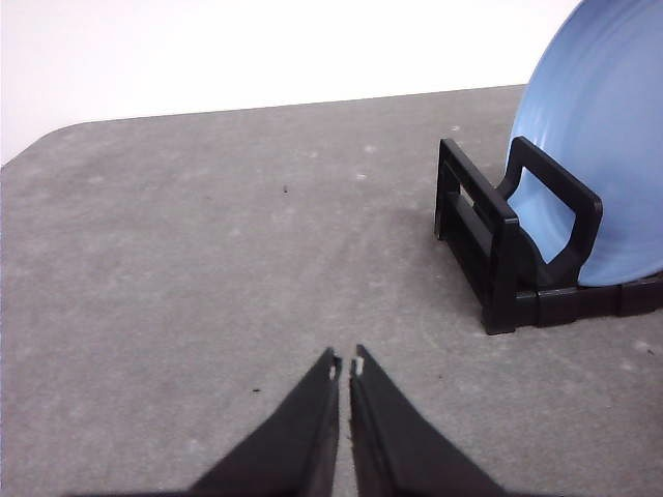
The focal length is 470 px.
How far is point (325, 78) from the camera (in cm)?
67.1
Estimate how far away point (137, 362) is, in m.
0.28
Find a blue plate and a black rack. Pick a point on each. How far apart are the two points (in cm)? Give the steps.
Blue plate: pixel (591, 109), depth ≈ 33.4 cm
Black rack: pixel (521, 290), depth ≈ 28.0 cm
Offset in the image plane ≈ 14.1 cm
Depth offset = 33.4 - 28.0 = 5.4 cm
Distance = √(offset in the image plane² + depth offset²) = √(14.1² + 5.4²) = 15.1 cm
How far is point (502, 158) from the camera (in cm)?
48.6
